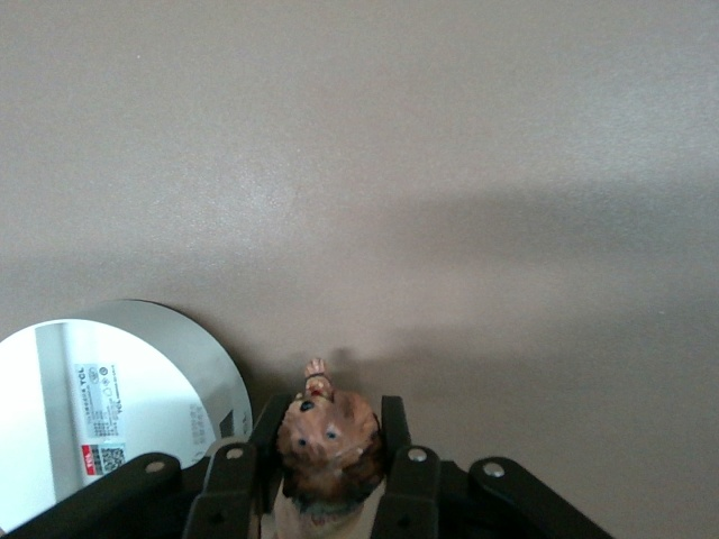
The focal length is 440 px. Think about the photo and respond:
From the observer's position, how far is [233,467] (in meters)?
0.111

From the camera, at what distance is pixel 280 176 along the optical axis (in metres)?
0.189

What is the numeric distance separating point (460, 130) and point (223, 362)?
0.474 ft

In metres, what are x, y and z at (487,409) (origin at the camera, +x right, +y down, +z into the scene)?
(0.055, 0.060, 0.194)

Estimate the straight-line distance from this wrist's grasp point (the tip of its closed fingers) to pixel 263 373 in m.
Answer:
0.055

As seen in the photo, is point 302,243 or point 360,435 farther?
point 302,243

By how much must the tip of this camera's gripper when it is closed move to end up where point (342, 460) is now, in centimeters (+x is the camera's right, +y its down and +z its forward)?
(0.5, -1.2, -4.8)

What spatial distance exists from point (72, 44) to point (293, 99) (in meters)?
0.103

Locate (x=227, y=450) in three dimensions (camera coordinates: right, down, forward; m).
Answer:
(-0.037, 0.049, 0.119)

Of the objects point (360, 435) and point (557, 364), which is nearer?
point (360, 435)

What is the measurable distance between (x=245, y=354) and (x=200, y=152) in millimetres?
93

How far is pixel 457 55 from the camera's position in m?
0.175

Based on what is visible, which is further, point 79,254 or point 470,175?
point 79,254

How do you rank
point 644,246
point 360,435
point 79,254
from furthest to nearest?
point 79,254 > point 644,246 > point 360,435

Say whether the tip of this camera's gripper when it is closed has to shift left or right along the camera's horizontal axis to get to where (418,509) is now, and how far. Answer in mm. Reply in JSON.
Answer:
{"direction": "right", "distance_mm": 22}

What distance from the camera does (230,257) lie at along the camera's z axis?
0.196 meters

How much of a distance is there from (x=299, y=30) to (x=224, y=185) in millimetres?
72

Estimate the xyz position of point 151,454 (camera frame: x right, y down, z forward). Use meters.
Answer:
(-0.055, 0.047, 0.113)

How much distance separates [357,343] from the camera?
196 mm

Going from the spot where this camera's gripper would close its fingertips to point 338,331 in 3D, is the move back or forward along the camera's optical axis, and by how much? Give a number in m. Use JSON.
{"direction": "forward", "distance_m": 0.032}

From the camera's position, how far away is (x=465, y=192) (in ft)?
0.598

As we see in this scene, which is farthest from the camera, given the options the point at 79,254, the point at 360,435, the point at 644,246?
the point at 79,254

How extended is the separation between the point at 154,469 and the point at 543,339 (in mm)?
154

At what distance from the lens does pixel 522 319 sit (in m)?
0.187

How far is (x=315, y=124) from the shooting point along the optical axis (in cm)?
18.5

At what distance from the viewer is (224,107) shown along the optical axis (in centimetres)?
18.8

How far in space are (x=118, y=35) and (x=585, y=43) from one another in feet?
0.642
